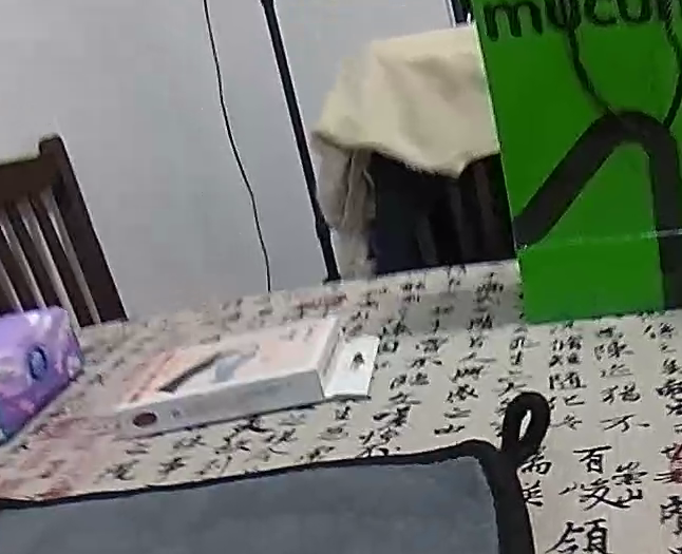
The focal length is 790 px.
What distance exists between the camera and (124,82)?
60.45 inches

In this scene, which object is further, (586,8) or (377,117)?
(377,117)

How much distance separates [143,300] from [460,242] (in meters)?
0.590

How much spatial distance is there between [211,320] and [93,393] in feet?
0.479

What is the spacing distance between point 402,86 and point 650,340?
3.188ft

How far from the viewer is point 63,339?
615mm

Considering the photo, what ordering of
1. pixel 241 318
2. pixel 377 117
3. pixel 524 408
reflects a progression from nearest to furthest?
pixel 524 408 < pixel 241 318 < pixel 377 117

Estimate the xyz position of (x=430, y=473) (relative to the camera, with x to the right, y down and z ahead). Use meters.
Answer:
(0.037, 0.081, 0.316)

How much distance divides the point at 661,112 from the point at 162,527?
0.367 metres

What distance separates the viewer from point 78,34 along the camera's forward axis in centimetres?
142.9

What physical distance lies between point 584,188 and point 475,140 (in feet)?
2.837

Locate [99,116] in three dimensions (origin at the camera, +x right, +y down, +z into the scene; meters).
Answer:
(-0.456, -0.328, 1.451)

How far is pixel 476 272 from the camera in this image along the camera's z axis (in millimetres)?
651

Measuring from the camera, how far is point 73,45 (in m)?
1.412

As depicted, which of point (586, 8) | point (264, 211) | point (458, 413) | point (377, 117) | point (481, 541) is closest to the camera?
point (481, 541)

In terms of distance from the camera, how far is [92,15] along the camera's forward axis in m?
1.484

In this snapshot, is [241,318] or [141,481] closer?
[141,481]

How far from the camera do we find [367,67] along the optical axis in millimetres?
1348

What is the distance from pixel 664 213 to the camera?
0.466 m

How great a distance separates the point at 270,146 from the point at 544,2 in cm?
137.6

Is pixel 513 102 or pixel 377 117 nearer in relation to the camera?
pixel 513 102

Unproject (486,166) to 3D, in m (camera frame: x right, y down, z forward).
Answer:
(0.245, -0.198, 1.341)

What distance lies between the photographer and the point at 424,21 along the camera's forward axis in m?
1.852
